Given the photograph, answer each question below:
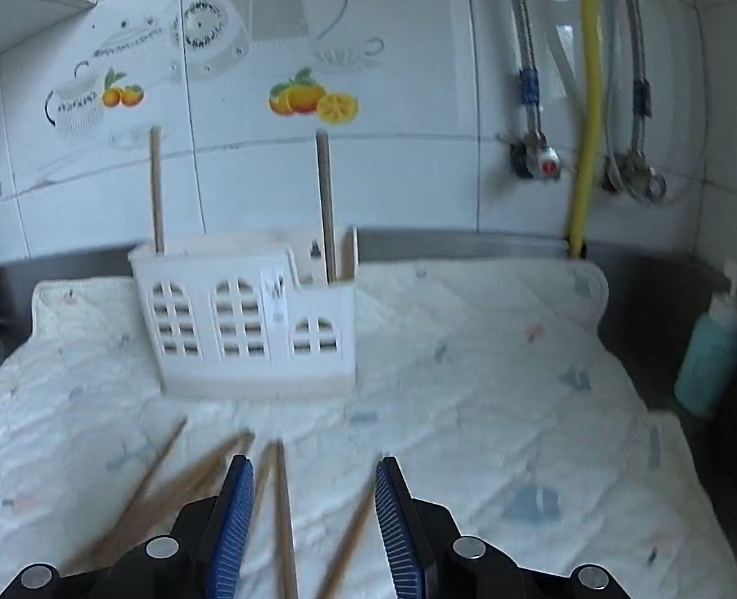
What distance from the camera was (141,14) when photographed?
1.301ft

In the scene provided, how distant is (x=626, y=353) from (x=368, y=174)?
37.9cm

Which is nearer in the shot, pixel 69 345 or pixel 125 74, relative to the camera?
pixel 125 74

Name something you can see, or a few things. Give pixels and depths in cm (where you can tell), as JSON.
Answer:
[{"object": "teal bottle", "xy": [711, 355]}, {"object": "yellow hose", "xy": [590, 70], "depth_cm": 37.1}]

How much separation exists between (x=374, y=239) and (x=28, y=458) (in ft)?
1.417

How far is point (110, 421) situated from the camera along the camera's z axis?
13.13 inches

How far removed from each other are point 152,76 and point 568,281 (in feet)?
1.816

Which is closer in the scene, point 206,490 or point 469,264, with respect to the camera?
point 206,490

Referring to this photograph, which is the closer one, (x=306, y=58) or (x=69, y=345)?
(x=306, y=58)

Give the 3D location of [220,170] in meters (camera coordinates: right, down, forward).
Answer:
(-0.173, -0.161, 0.480)

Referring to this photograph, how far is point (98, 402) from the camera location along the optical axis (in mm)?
359

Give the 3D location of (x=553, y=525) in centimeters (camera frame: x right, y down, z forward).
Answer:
(12.8, 14.2, 23.6)

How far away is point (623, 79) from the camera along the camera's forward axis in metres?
0.379

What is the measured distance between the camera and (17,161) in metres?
0.468

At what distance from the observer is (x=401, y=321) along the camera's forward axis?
1.625 ft

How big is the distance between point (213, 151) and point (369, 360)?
1.011ft

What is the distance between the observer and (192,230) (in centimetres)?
51.1

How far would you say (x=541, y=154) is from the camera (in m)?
0.389
